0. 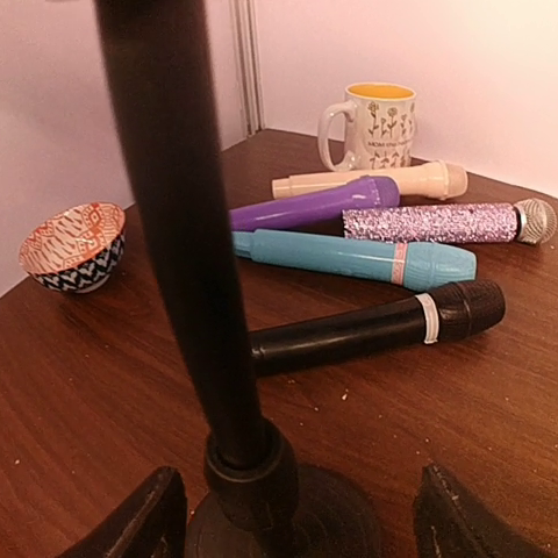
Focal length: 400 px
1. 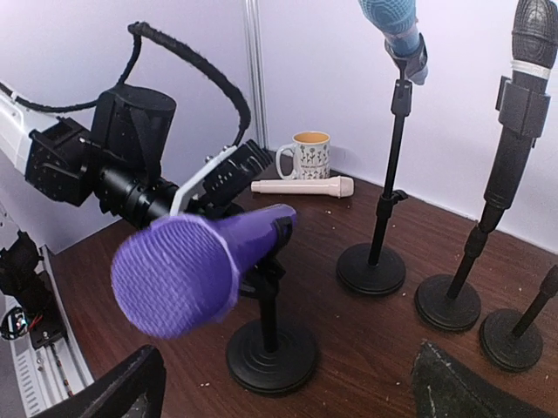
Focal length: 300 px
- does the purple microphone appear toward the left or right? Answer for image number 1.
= left
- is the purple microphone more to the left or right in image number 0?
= right
